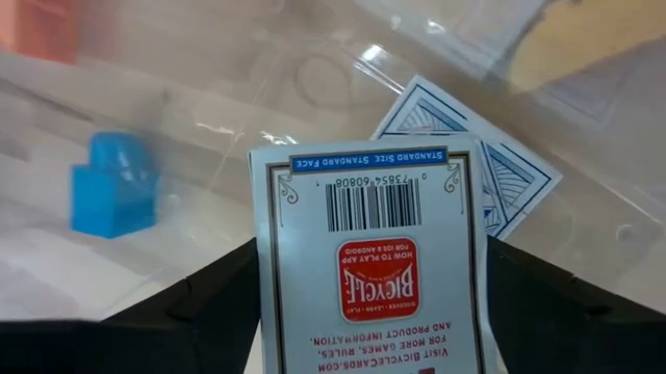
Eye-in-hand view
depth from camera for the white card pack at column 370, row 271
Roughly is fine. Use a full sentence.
Measured from the camera, the white card pack at column 370, row 271 is 88 millimetres away.
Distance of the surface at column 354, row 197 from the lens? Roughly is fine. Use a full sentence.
The surface at column 354, row 197 has a depth from the camera of 89 millimetres.
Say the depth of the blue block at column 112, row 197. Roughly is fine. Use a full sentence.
The camera depth at the blue block at column 112, row 197 is 183 millimetres.
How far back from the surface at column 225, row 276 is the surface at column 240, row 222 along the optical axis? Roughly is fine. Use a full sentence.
Compared with the surface at column 225, row 276, the surface at column 240, row 222 is farther from the lens by 117 millimetres.
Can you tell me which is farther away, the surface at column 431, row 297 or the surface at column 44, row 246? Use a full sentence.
For the surface at column 431, row 297 versus the surface at column 44, row 246, the deeper object is the surface at column 44, row 246.
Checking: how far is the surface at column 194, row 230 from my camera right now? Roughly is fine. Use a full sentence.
The surface at column 194, row 230 sits 204 millimetres from the camera.
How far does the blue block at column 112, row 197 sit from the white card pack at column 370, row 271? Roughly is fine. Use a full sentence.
The segment joining the white card pack at column 370, row 271 and the blue block at column 112, row 197 has a length of 163 millimetres.
